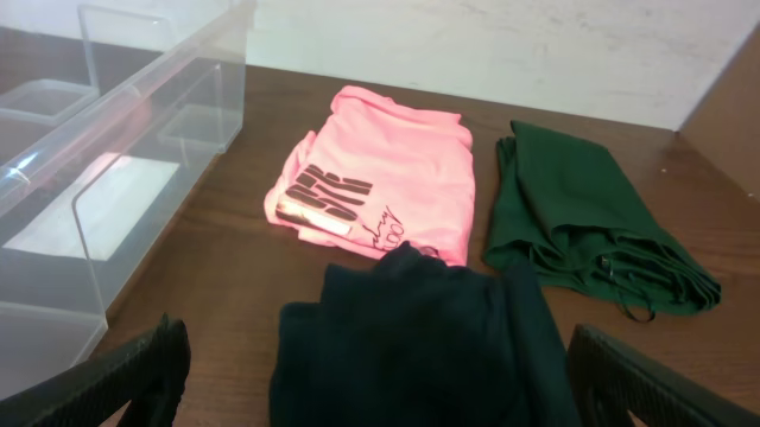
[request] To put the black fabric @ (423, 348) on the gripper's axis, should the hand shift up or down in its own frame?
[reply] It's down in the gripper's frame.
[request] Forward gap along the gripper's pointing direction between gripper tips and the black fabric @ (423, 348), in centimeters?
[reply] 11.3 centimeters along the approach axis.
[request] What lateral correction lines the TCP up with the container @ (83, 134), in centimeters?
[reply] It's 13.3 centimeters left.
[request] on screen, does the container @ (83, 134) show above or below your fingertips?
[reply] The container @ (83, 134) appears above the fingertips in the image.
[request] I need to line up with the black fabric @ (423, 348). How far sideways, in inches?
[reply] It comes to 1.1 inches right.
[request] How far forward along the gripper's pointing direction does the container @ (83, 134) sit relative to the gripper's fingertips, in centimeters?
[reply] Around 9.9 centimeters forward.
